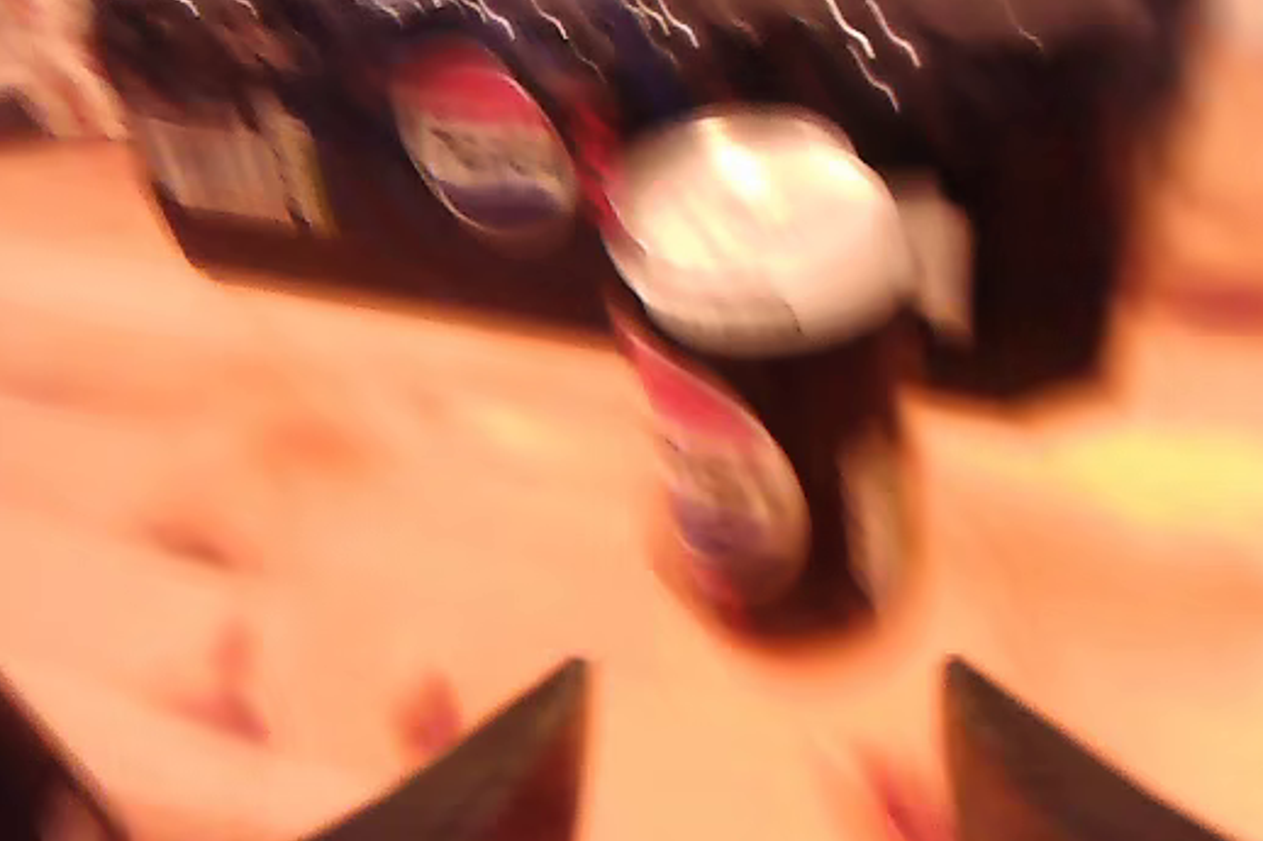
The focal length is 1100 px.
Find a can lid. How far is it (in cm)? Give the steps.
Position in the image: (757, 235)
Endpoints: (610, 232), (903, 232)
Apparent size = 903 − 610 = 293 px
Actual size ≈ 6.4 cm
Distance = focal length × actual size / apparent size = 1100 × 6.4 / 293 = 24.0 cm
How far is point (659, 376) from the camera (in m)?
0.243
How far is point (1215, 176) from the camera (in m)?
0.452
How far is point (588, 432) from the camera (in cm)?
37.2
